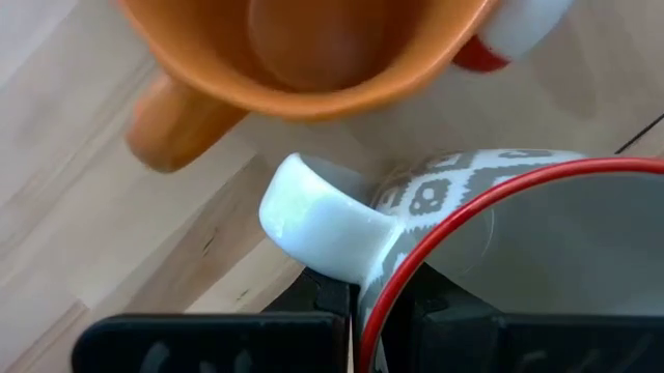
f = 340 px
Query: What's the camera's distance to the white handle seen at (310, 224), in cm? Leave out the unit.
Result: 7.0
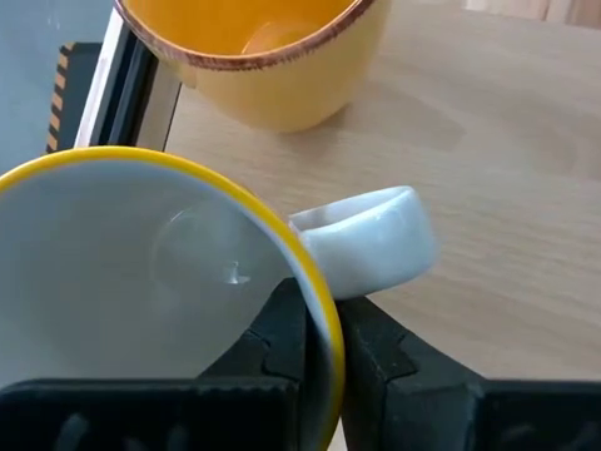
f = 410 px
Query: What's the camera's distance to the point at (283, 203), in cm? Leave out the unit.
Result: 20.5
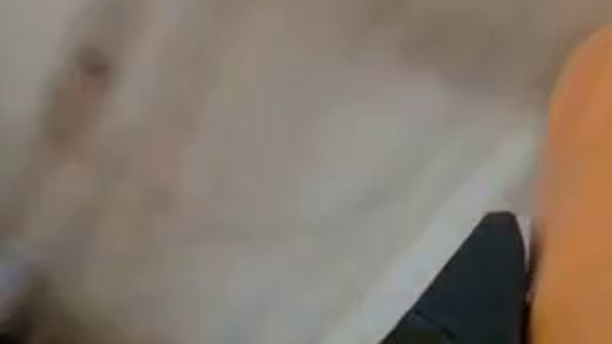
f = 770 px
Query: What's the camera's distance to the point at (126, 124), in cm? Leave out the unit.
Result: 16.7
